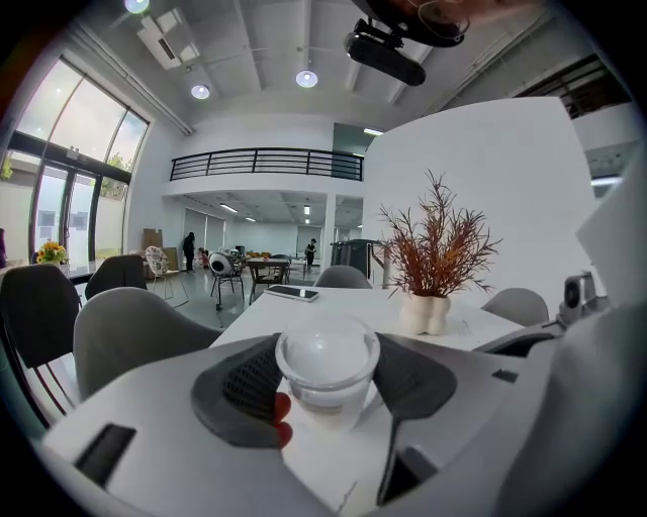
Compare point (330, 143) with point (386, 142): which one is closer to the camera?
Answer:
point (386, 142)
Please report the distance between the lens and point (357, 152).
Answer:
4.24 meters
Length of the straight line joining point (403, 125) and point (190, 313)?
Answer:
4.24 meters
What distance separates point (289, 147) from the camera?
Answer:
3.61 meters
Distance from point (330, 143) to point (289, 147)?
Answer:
1.14 meters
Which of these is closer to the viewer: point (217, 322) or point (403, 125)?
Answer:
point (217, 322)
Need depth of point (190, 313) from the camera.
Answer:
1.51 meters
